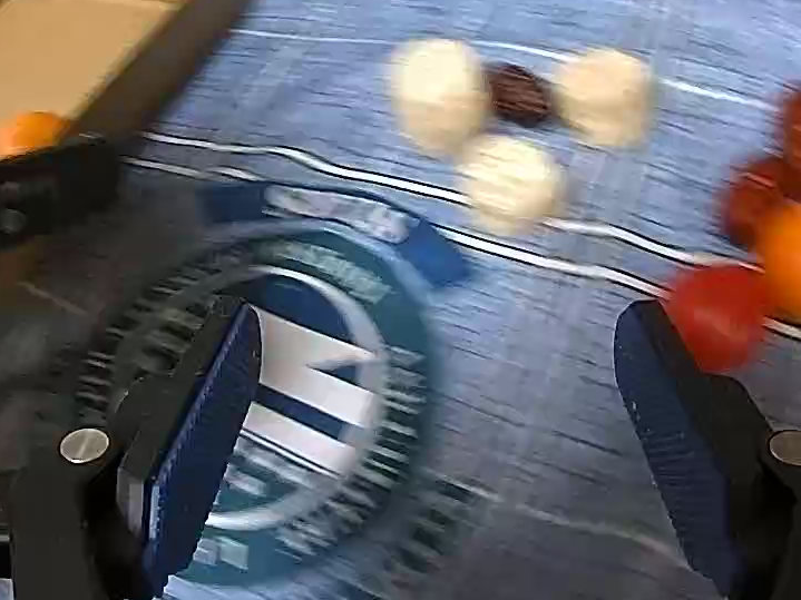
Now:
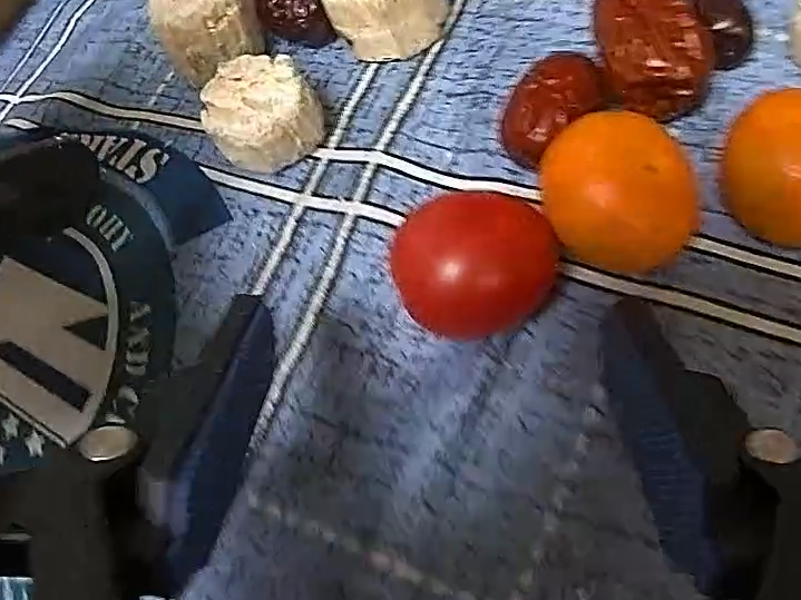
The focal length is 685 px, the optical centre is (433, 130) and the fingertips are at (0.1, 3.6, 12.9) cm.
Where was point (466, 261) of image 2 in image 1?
[716, 317]
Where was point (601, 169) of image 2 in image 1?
out of view
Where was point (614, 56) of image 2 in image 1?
out of view
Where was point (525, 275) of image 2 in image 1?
[752, 327]
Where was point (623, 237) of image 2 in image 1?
out of view
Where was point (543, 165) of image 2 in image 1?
[757, 244]
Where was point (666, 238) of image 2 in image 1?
out of view
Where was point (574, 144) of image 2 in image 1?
[785, 229]
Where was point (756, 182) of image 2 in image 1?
out of view
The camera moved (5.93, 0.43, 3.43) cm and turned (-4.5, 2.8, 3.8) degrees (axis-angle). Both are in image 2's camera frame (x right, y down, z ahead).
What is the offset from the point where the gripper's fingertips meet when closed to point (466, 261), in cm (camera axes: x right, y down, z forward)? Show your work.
Same point in image 1: (716, 317)
Lens distortion: too large to triangulate
Depth ≈ 12.4 cm
Right of the camera = (x − centre x) × depth / focal length = (466 − 433) × 12.4 / 685 = 0.6 cm
Down from the camera = (y − centre y) × depth / focal length = (261 − 130) × 12.4 / 685 = 2.4 cm
Offset = (right, down, depth) − fingertips = (0.6, 2.4, 12.4) − (0.1, 3.6, 12.9) = (0.5, -1.2, -0.5) cm
If I closed now, would that point be between the fingertips? maybe
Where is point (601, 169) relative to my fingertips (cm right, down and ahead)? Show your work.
Same point in image 1: out of view, so can't triangulate
Depth ≈ 12.8 cm
Right of the camera = (x − centre x) × depth / focal length = (601 − 433) × 12.8 / 685 = 3.1 cm
Down from the camera = (y − centre y) × depth / focal length = (169 − 130) × 12.8 / 685 = 0.7 cm
Offset = (right, down, depth) − fingertips = (3.1, 0.7, 12.8) − (0.1, 3.6, 12.9) = (3.0, -2.9, -0.1) cm
If I closed now, would that point be between the fingertips? no
